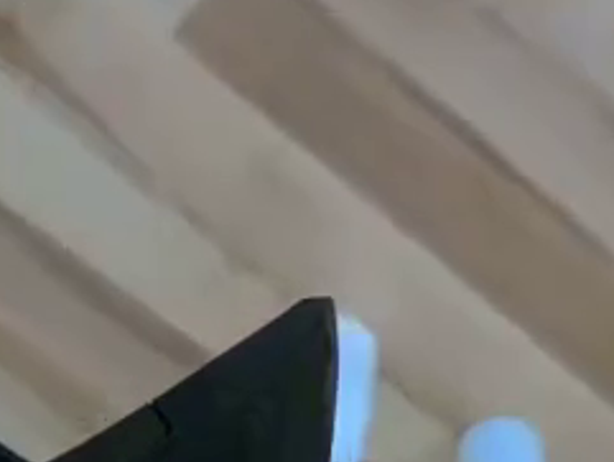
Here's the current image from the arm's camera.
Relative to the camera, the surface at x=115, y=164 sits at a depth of 294 mm.
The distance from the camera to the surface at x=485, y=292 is 295 mm.
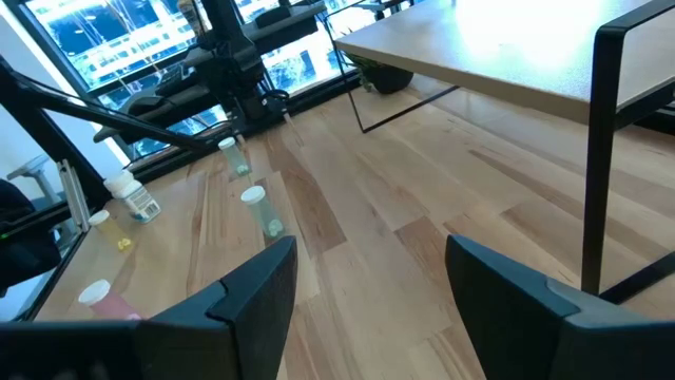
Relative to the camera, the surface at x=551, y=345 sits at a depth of 60 mm.
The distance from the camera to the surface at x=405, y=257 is 318 mm.
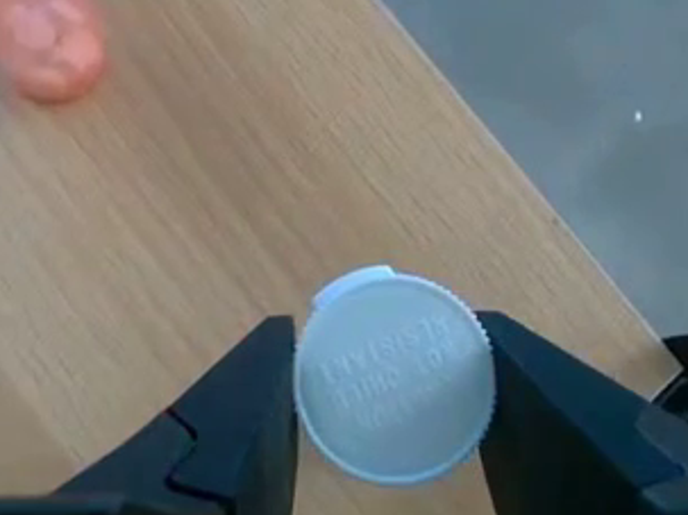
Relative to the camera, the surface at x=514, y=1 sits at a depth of 1366 mm.
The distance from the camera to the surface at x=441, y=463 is 92 mm.
